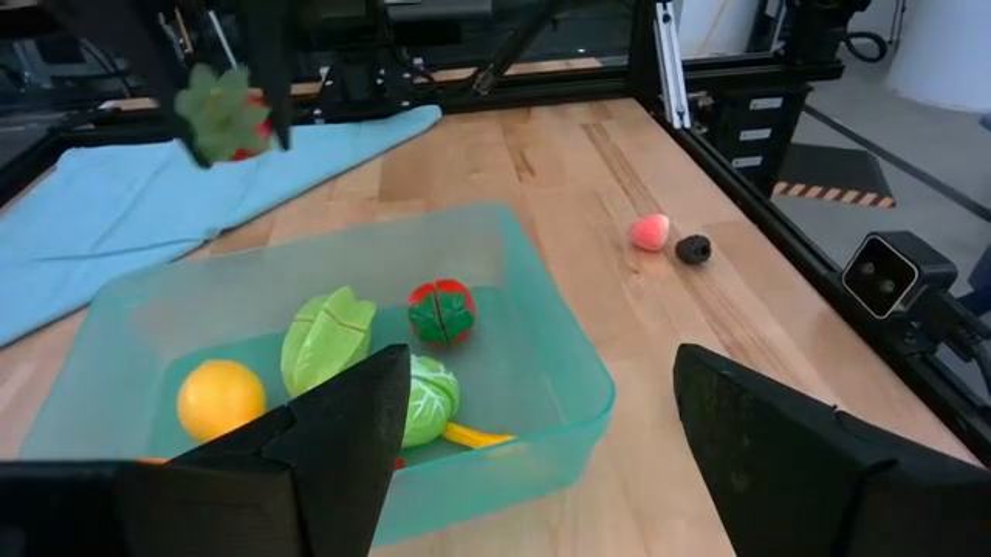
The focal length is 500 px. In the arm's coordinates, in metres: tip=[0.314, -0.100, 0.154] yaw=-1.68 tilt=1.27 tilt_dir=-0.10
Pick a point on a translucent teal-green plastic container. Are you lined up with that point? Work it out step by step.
Translucent teal-green plastic container: pixel (558, 348)
Where the gripper would land if lowered vertically: below the picture
Gap right in the picture ≈ 0.017 m
Gap up in the picture ≈ 0.126 m
Picture right, in the arm's axes = (cos(yaw), sin(yaw)) = (cos(-1.68), sin(-1.68)) = (-0.109, -0.994)
Picture up, in the arm's axes = (-sin(yaw), cos(yaw)) = (0.994, -0.109)
Move = gap right * picture right + gap up * picture up = 0.017 * (-0.109, -0.994) + 0.126 * (0.994, -0.109) = (0.123, -0.031) m
New position = tip + move = (0.314, -0.100) + (0.123, -0.031) = (0.437, -0.131) m
Length of the move = sqrt(0.123^2 + (-0.031)^2) = 0.127 m
Lined up (within 0.02 m)? 0.127 >= 0.02, so no
